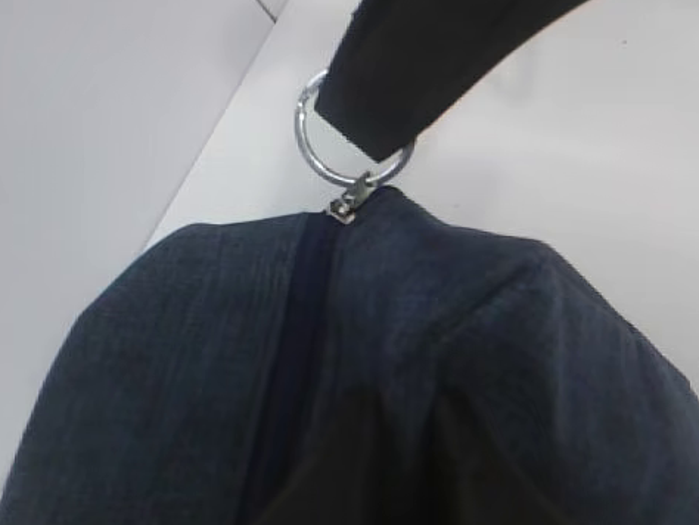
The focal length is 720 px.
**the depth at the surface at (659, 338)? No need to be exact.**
292 millimetres

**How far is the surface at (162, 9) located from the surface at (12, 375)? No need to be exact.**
216 millimetres

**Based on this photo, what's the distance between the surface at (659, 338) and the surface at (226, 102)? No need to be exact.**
295 millimetres

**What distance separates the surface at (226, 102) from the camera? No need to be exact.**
460 millimetres

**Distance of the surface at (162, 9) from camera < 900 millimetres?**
yes

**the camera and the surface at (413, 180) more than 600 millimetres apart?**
no

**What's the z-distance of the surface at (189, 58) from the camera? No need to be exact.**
431 millimetres

